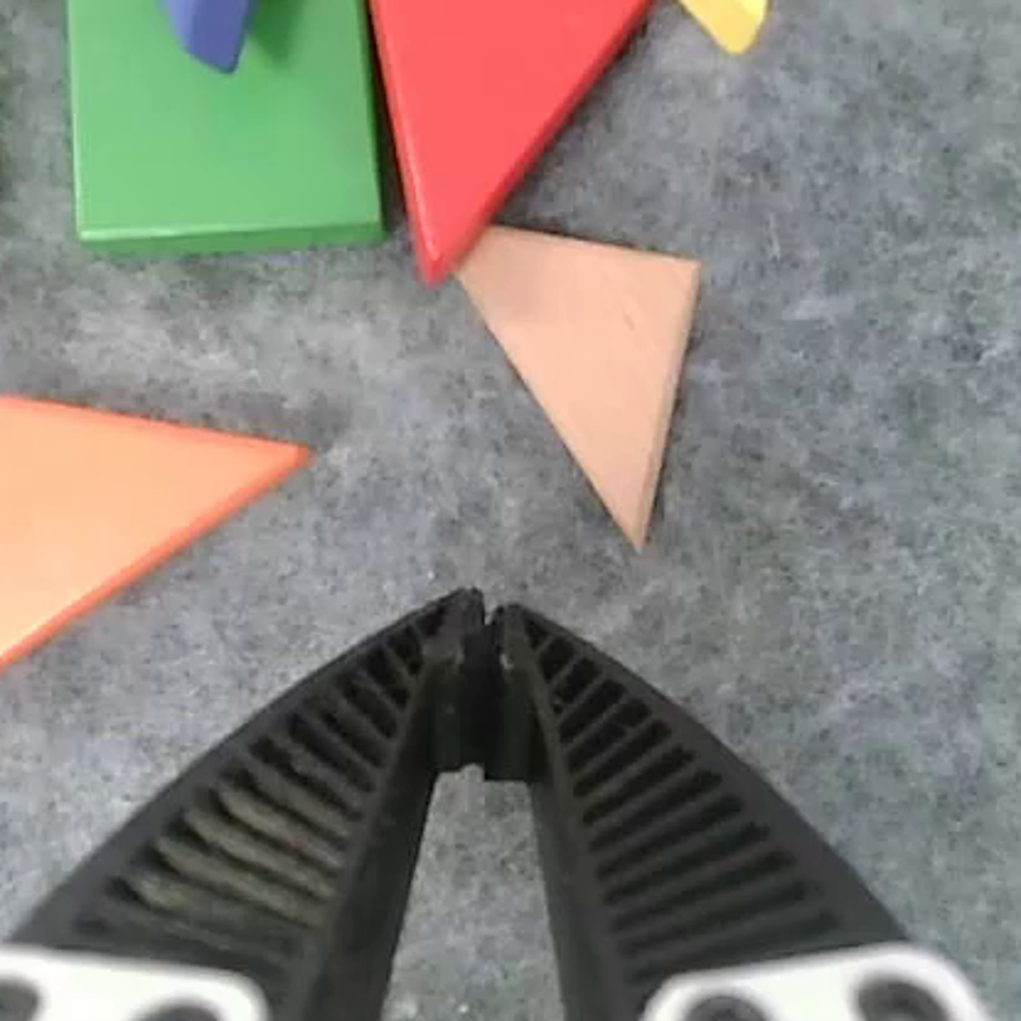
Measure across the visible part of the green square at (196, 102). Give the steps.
Actual span ≈ 3.5 cm
Edge pixels: (70, 109), (380, 92)
Apparent span = √((380 - 70)² + (109 - 92)²) = 310 px
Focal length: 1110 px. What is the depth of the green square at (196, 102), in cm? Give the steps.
Distance from the camera = focal length · actual span / apparent span = 1110 · 3.5 / 310 = 12.5 cm
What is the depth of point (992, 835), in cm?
12.8
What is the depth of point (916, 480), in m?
0.131
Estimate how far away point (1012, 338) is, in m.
0.133
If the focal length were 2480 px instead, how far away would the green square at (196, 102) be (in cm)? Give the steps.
Distance from the camera = focal length · actual span / apparent span = 2480 · 3.5 / 310 = 28.0 cm
